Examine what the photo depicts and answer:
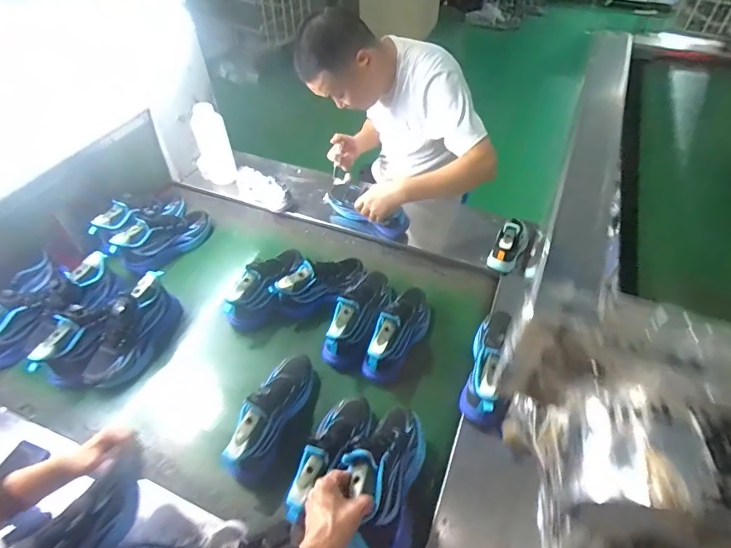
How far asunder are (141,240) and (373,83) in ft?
2.520

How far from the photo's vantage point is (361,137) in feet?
4.622

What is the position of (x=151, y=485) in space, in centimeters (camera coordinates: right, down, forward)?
(-40.4, 39.8, 80.0)

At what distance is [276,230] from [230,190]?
0.787 ft

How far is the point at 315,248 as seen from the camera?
4.245 feet

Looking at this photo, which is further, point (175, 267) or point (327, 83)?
point (175, 267)

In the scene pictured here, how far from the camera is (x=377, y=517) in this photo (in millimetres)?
622

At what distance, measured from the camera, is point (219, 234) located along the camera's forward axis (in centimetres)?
131.8

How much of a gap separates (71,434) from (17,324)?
29.7 cm

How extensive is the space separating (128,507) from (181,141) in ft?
3.557

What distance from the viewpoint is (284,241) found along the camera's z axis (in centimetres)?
135.2

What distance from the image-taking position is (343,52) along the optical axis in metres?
1.080

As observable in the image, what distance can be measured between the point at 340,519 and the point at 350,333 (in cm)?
45.4

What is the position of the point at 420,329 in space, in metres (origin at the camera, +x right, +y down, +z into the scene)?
(0.135, 0.135, 1.034)

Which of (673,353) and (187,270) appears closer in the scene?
(673,353)

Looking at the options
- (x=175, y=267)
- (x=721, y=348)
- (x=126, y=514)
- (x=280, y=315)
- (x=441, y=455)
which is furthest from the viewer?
(x=175, y=267)

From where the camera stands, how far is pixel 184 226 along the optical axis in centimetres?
125.5

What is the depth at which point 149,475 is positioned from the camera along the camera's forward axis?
79.6cm

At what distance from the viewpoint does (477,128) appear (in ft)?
3.562

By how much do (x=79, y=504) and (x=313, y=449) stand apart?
1.163 feet

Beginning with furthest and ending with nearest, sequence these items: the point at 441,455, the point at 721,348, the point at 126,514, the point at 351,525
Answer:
the point at 441,455 > the point at 126,514 > the point at 351,525 > the point at 721,348

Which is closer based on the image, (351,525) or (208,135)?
(351,525)

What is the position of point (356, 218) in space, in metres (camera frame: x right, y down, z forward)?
(-0.027, -0.169, 1.283)
